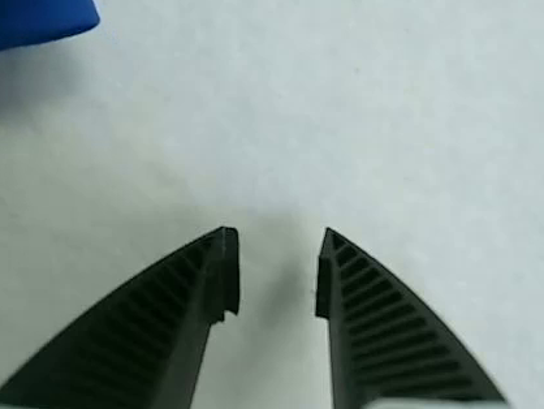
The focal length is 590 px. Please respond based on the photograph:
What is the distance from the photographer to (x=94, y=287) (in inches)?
6.17

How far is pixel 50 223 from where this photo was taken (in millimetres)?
156

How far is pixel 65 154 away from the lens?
15.6 cm

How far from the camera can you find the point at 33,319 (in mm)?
157

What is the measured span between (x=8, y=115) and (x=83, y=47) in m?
0.027

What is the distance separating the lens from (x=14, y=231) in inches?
6.13

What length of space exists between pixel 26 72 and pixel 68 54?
0.012 metres

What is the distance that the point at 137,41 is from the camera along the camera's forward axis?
0.509 feet

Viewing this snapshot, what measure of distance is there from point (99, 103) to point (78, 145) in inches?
0.49

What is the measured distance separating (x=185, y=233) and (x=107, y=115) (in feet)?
0.125

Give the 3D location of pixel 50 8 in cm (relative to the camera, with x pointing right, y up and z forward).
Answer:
(-5.4, 4.8, 14.0)

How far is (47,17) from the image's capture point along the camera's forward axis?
0.140 meters

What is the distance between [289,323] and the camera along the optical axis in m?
0.158

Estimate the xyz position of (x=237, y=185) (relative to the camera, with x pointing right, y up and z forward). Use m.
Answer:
(-0.009, 0.005, 0.157)

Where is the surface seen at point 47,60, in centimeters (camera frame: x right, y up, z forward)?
(-6.0, 3.9, 15.5)

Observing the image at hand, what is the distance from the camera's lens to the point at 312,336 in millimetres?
159
